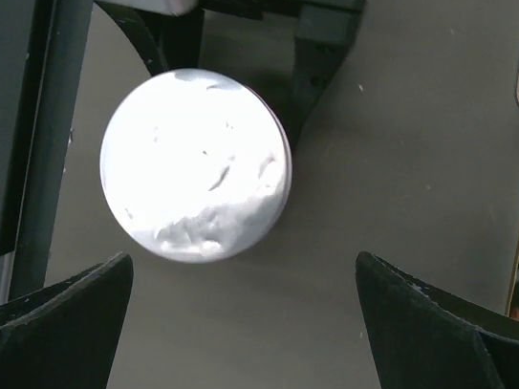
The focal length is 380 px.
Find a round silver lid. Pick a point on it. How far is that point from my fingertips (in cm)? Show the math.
Where the fingertips would meet: pixel (242, 264), depth ≈ 14.9 cm
Round silver lid: pixel (196, 166), depth ≈ 16.1 cm
Ahead = object depth - fingertip depth = 16.1 - 14.9 = 1.2 cm
Right of the fingertips ≈ -2.0 cm
Down from the fingertips ≈ -4.0 cm
Distance = √(ahead² + right² + down²) = √(1.2² + (-2.0)² + (-4.0)²) = 4.6 cm
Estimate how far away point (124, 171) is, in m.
0.164
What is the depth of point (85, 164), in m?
0.269
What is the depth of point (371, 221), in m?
0.254
